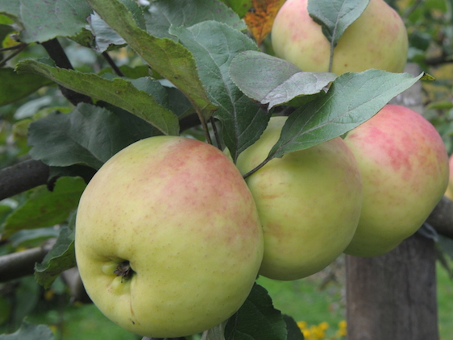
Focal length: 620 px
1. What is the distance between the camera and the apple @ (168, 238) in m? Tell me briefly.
I'd say 0.229 m.
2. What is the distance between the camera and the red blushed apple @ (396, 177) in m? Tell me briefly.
I'd say 0.314 m.
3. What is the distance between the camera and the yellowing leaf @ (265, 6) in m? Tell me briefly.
I'd say 0.368 m.
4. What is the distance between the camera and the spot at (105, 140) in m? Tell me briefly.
I'd say 0.304 m.
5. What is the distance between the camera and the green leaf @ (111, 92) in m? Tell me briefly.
I'd say 0.246 m.
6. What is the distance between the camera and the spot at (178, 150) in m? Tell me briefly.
I'd say 0.250 m.
